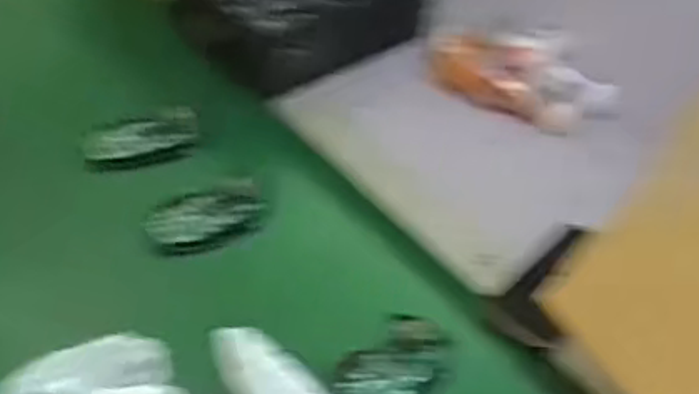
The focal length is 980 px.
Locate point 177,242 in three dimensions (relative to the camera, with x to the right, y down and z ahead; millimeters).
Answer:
(-153, 42, 893)

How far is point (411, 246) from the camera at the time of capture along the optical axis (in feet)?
2.895

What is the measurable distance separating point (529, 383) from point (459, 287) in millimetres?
122

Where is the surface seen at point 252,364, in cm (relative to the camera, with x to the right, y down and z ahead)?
(-7.1, 12.5, 72.8)

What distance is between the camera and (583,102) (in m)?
0.986

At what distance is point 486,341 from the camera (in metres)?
0.794

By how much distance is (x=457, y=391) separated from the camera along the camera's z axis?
76.7 cm

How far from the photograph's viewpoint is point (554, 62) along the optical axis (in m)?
0.995

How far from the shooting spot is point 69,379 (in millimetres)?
759

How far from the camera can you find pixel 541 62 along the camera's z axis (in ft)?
3.279

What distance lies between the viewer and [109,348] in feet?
2.505

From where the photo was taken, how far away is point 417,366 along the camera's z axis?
76.9cm

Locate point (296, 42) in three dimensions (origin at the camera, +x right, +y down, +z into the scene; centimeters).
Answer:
(-5.2, -15.3, 101.6)
